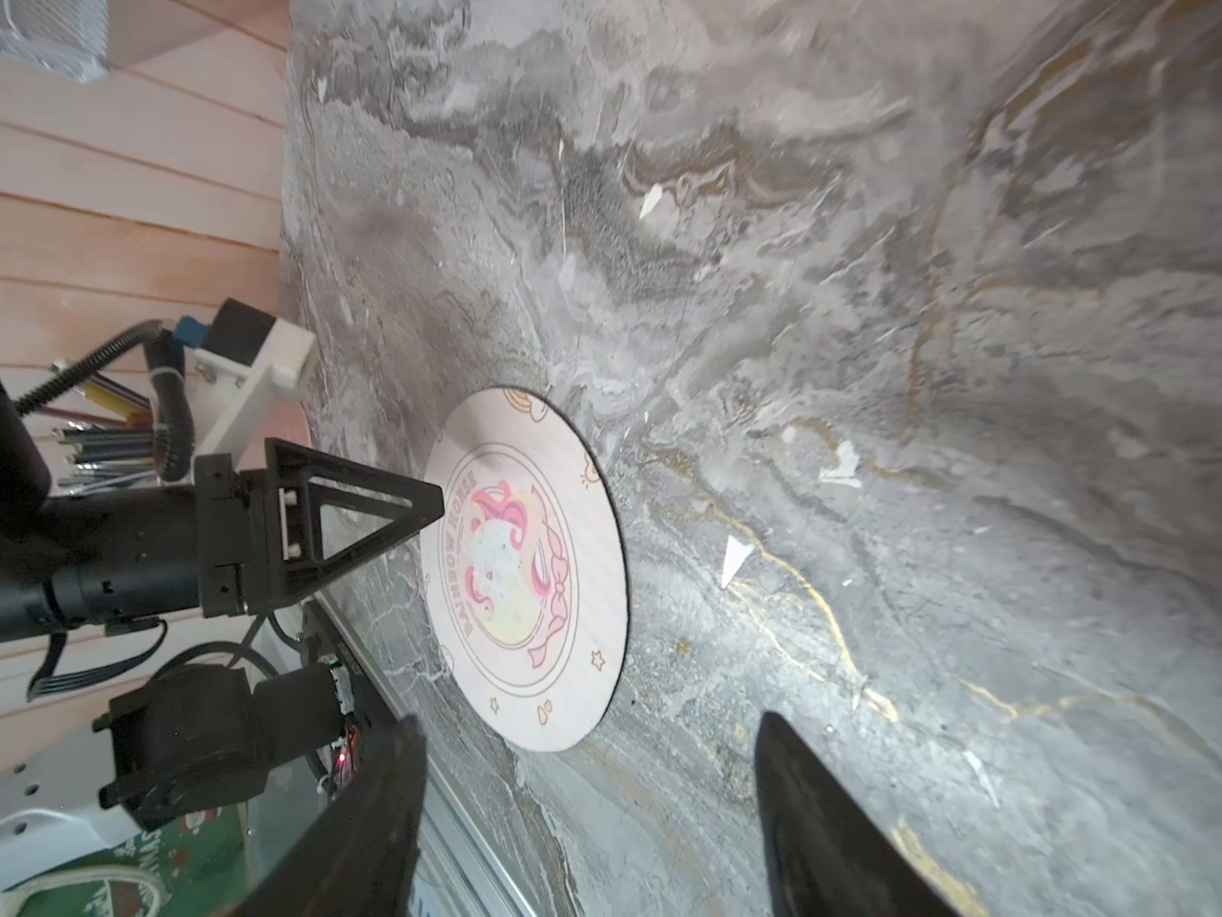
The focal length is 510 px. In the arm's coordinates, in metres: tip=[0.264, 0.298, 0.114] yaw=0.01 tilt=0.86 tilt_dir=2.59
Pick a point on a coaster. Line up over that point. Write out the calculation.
Coaster: at (524, 549)
Going straight down, the gripper lands at: (818, 611)
Offset right in the image: about -0.153 m
Offset up in the image: about -0.005 m (as if seen from straight overhead; perspective puts the point's pixel above the landing spot)
Image right, in the arm's axes = (cos(yaw), sin(yaw)) = (cos(0.01), sin(0.01)) = (1.000, 0.010)
Image up, in the arm's axes = (-sin(yaw), cos(yaw)) = (-0.010, 1.000)
Move = offset right * image right + offset up * image up = -0.153 * (1.000, 0.010) + (-0.005) * (-0.010, 1.000) = (-0.153, -0.007) m
New position = tip + move = (0.264, 0.298) + (-0.153, -0.007) = (0.111, 0.291) m
Length of the move = sqrt((-0.153)^2 + (-0.007)^2) = 0.153 m
Lined up before moving (within 0.02 m)? 0.153 >= 0.02, so no
